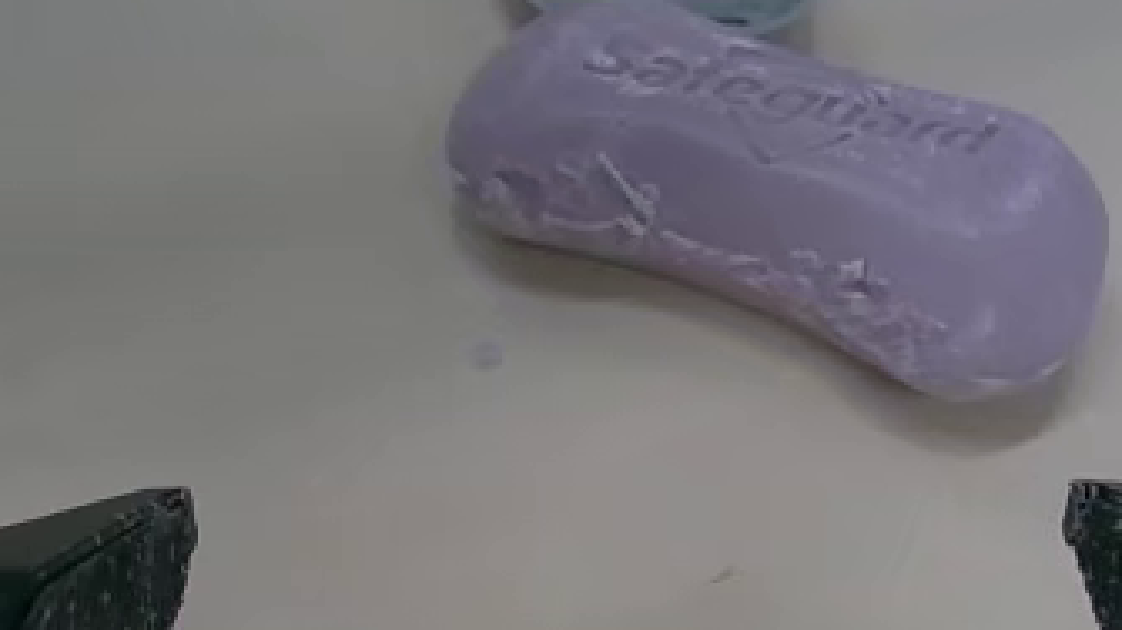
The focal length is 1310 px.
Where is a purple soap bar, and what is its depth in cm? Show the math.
Position in the image: (926, 229)
Edge pixels: (486, 71), (1097, 300)
Size in pixels = √((1097 - 486)² + (300 - 71)²) = 653 px
Physical size ≈ 8.3 cm
Distance = focal length × physical size / size in pixels = 1310 × 8.3 / 653 = 16.7 cm
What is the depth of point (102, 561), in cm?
8.5
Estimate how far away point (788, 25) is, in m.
0.209
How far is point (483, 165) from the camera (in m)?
0.174
